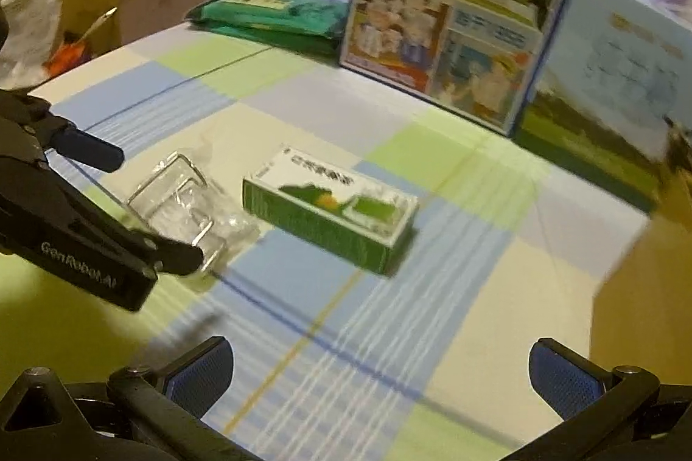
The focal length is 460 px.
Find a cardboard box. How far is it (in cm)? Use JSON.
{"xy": [359, 219], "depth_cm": 29.6}
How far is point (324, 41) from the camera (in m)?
0.517
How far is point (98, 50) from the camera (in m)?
0.940
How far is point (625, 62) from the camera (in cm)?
37.0
